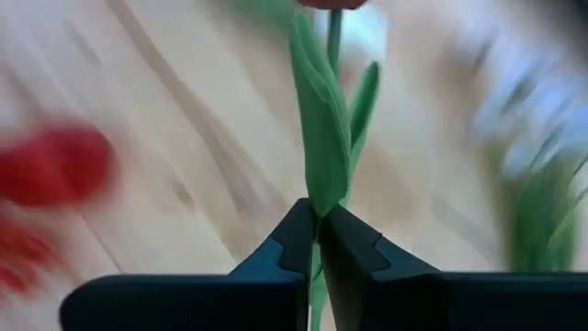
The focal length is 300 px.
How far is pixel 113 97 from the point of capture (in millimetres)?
241

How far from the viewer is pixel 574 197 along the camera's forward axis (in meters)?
0.195

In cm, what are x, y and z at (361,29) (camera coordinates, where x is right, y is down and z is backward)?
(4.9, -9.5, -21.2)

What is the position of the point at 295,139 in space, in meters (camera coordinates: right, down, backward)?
(0.002, -0.017, -0.221)

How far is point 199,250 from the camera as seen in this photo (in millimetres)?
233

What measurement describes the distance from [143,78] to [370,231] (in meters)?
0.228

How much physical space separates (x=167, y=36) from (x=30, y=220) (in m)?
0.197

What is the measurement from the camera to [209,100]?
23.0 centimetres

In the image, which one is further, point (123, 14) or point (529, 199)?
point (123, 14)

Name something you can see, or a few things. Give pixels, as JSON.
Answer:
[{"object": "flower", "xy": [323, 138]}]

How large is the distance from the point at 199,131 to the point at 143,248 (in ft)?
0.349

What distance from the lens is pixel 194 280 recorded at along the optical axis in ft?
0.112

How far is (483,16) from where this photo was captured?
0.201 m

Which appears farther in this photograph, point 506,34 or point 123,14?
point 123,14

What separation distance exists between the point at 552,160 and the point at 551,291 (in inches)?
8.53

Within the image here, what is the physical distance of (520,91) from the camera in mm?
199

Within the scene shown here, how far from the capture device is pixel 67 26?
245mm

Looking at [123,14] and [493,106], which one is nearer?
[493,106]
